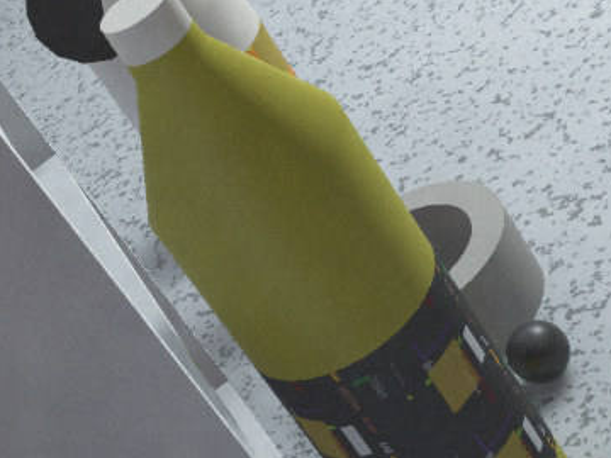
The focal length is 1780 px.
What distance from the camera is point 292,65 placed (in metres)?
1.279

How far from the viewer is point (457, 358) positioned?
2.352 feet

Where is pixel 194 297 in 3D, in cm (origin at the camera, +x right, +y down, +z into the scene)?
(-6.9, 4.3, 110.8)

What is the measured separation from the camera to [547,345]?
856 mm

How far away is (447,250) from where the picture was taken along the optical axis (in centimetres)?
97.6

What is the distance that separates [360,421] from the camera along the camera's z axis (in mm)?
711

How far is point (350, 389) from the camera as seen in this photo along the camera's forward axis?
0.701 meters

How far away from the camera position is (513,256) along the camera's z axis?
2.980ft

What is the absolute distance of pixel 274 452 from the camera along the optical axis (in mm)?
920

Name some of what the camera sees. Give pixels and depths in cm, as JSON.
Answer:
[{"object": "ball", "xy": [538, 351], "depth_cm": 85.5}, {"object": "bottle", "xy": [348, 314], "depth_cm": 68.4}]
